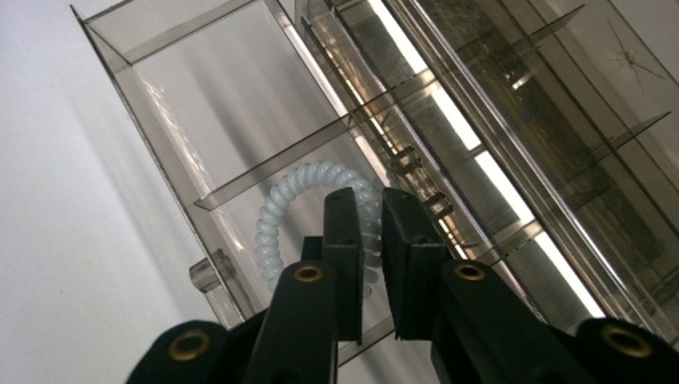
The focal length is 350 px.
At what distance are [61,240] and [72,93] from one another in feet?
0.285

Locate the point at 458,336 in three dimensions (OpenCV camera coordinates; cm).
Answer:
(2.1, 2.6, 6.1)

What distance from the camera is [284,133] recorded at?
21.3 centimetres

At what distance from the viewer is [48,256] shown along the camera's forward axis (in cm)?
18.4

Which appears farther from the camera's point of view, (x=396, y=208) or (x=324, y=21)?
(x=324, y=21)

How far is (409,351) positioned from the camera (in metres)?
0.194

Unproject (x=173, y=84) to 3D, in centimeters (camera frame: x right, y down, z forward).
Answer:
(-10.1, -6.6, 21.2)

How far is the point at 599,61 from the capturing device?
0.206 meters

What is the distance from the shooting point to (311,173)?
117 mm

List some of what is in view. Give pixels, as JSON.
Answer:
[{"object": "white coil hair tie", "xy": [276, 216]}]

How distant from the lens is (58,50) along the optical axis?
0.209 metres

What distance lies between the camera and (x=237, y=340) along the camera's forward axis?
6.0 cm

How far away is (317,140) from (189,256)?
10.0 centimetres

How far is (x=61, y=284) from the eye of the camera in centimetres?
18.2

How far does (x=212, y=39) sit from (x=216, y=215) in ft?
0.374

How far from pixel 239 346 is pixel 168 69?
20.4cm

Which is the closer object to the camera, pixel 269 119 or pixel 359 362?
pixel 359 362

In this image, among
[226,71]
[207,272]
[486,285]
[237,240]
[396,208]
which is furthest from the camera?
[226,71]
